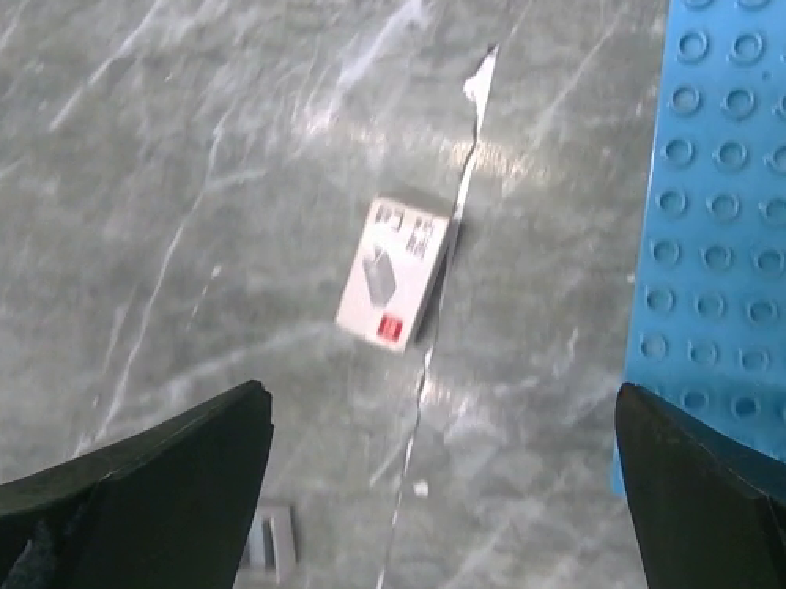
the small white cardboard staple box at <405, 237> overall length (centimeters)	6
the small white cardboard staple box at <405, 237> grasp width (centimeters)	3
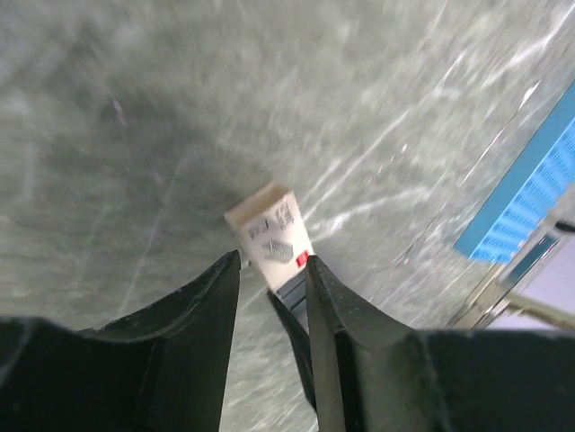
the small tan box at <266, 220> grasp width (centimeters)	3
